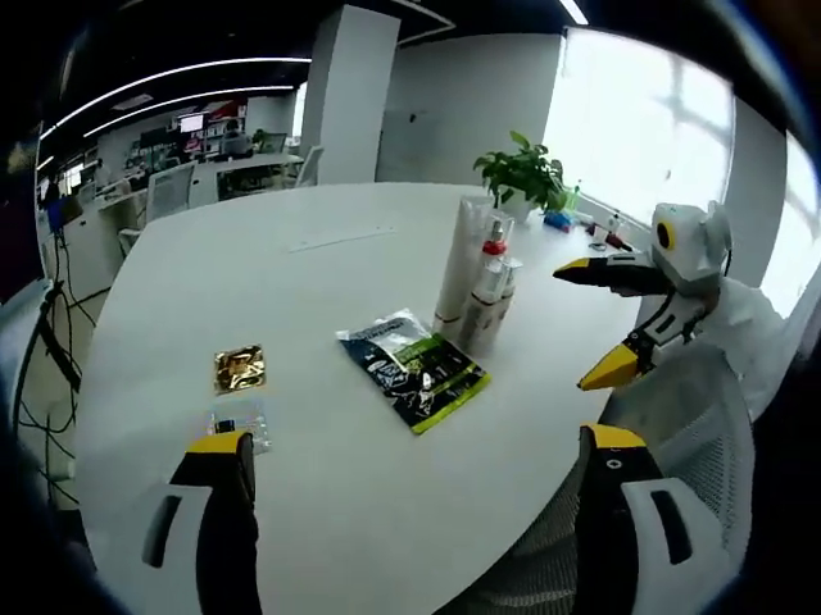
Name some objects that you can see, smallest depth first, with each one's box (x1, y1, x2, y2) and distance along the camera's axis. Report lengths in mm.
1. clear plastic packet: [205, 397, 271, 455]; 218 mm
2. gold foil packet: [214, 345, 266, 395]; 262 mm
3. white cylindrical container: [434, 197, 493, 341]; 263 mm
4. clear plastic packet: [336, 310, 490, 434]; 297 mm
5. green potted plant: [473, 131, 568, 222]; 877 mm
6. blue object: [544, 211, 572, 233]; 1074 mm
7. white office chair: [295, 146, 325, 187]; 1731 mm
8. gray mesh chair: [259, 133, 287, 154]; 2831 mm

